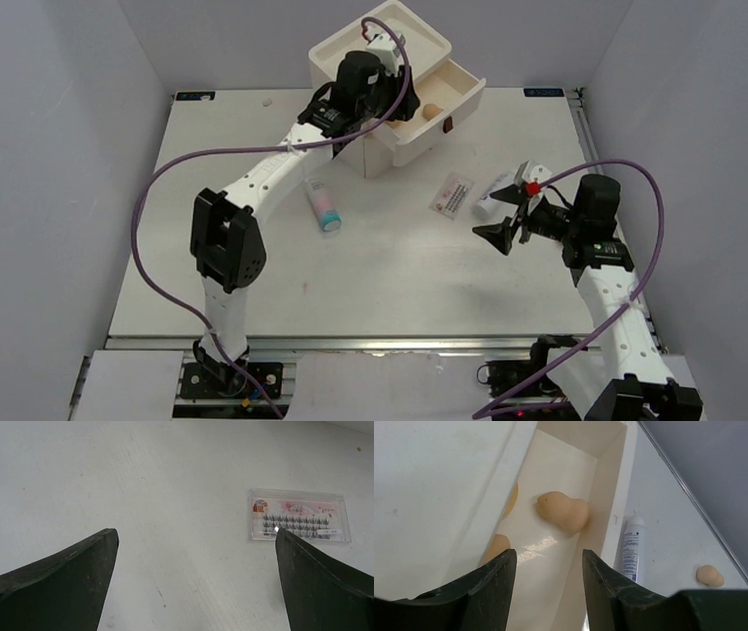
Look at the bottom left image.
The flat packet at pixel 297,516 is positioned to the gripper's right.
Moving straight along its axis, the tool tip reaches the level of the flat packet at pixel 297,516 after fourteen centimetres.
